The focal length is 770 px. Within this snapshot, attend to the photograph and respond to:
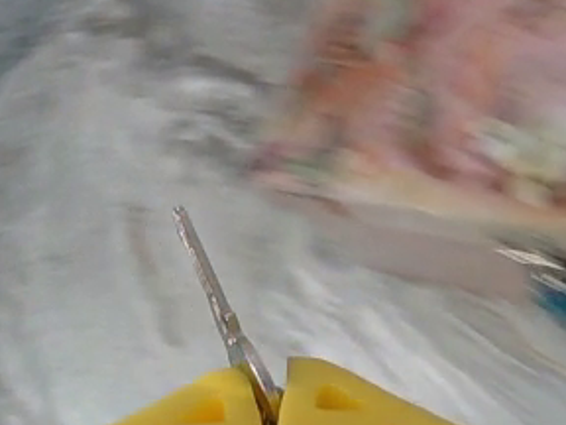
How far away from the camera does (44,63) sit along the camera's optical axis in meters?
0.688

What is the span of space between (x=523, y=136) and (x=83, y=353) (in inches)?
12.28

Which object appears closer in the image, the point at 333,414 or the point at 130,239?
the point at 333,414

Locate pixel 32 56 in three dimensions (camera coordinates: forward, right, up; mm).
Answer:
(715, -240, 149)

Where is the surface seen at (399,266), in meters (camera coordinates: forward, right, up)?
(0.328, 0.049, -0.022)

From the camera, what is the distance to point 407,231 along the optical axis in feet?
0.874

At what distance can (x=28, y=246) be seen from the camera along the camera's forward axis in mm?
555

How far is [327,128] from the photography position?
11.50 inches

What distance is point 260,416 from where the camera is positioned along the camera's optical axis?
0.081m

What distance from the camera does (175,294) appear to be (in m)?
0.435

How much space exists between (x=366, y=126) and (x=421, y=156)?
0.096 feet

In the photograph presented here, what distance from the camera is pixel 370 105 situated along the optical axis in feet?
0.933

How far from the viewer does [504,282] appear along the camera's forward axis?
0.293 m

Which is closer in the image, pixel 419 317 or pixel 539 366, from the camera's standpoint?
pixel 539 366

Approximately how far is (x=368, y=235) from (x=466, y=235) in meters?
0.054

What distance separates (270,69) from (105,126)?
0.158 meters

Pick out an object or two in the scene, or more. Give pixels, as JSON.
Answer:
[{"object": "key", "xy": [217, 303]}]
